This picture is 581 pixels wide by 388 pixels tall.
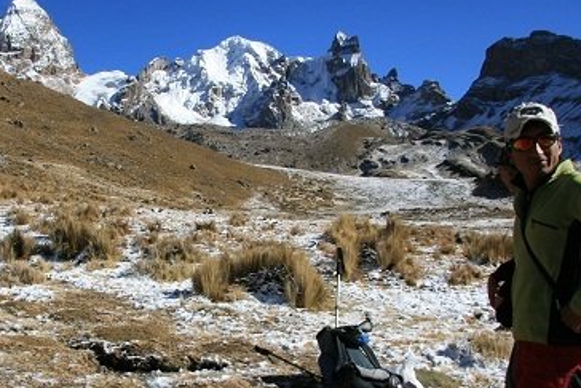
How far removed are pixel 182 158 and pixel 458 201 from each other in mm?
22640

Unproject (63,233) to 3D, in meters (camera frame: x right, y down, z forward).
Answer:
(-4.48, 0.78, 12.05)

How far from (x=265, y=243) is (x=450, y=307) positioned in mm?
4503

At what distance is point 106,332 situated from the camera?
7579 millimetres

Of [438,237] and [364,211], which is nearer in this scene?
[438,237]

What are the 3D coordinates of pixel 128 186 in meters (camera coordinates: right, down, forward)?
(-10.63, -0.53, 40.71)

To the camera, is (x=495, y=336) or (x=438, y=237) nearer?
(x=495, y=336)

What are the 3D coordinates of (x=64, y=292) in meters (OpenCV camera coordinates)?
(-3.49, 1.53, 9.40)

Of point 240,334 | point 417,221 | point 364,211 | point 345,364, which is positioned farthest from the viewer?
point 364,211

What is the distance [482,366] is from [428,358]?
0.58 metres

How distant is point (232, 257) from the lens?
428 inches

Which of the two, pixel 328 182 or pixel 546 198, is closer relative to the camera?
pixel 546 198

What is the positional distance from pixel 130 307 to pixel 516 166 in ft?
21.7

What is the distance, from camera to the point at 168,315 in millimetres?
8711

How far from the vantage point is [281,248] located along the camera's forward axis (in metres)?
10.9

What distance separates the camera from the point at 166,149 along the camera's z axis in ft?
180

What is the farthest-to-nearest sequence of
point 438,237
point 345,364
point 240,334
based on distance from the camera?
1. point 438,237
2. point 240,334
3. point 345,364

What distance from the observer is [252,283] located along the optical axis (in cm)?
1038

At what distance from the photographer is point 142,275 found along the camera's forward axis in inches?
422

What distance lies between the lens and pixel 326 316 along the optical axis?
9.16 m

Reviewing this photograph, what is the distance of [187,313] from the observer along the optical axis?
881cm

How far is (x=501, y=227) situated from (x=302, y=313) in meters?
14.5

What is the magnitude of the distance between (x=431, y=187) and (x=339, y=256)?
4687 cm
